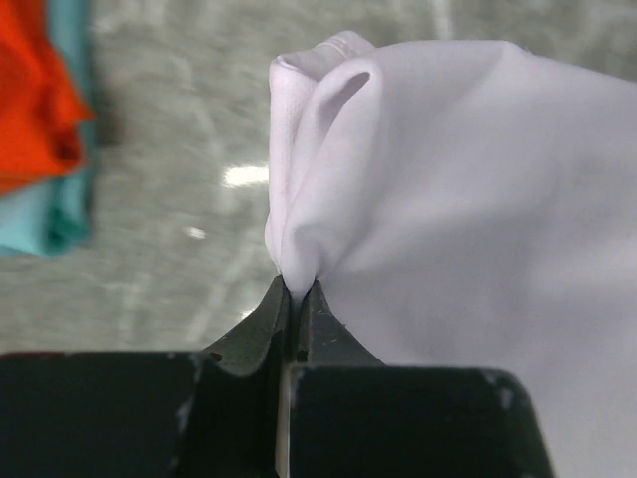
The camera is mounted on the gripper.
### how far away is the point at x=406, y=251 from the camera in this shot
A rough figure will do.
0.16 metres

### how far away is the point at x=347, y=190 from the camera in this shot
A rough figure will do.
0.13 metres

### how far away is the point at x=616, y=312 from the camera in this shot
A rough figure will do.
0.16 metres

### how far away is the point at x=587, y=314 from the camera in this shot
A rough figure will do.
0.16 metres

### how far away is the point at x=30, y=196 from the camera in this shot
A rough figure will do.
0.21 metres

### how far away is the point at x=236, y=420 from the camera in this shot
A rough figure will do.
0.05 metres

